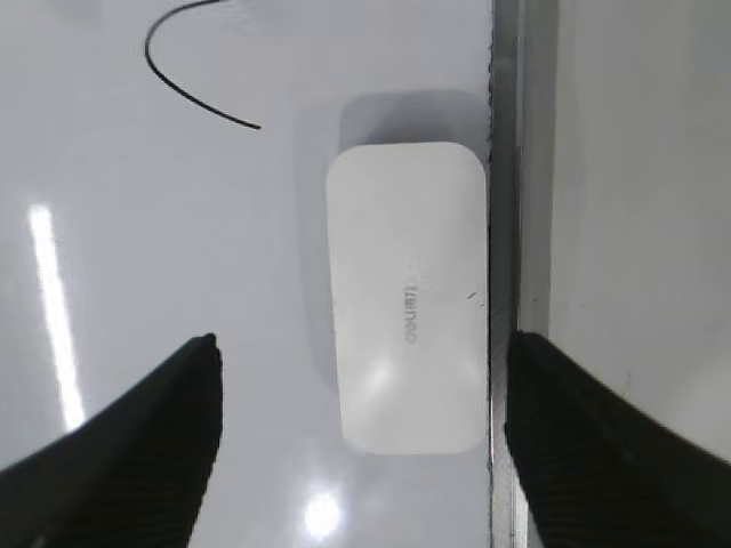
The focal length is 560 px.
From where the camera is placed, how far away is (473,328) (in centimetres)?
24.3

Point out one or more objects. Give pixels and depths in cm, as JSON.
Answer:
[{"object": "eraser", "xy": [406, 297], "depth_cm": 24.4}]

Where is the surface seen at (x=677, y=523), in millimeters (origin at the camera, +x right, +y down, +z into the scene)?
(34, 30, 62)

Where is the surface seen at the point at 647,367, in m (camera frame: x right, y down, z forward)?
(0.126, 0.051, 0.254)

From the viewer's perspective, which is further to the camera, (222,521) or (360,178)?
(222,521)

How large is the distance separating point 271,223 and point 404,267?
0.202 ft

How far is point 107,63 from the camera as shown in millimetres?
235

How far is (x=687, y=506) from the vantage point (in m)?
0.063

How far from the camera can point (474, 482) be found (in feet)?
0.876

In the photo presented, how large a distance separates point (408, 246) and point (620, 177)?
3.67 inches

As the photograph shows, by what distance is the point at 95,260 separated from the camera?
0.834ft

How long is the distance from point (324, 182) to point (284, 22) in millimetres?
66

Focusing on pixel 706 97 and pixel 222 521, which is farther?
pixel 222 521

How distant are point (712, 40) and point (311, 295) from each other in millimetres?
194

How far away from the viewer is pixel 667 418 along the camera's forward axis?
259 millimetres

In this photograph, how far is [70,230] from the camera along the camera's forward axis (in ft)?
0.826

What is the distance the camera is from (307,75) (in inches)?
9.09
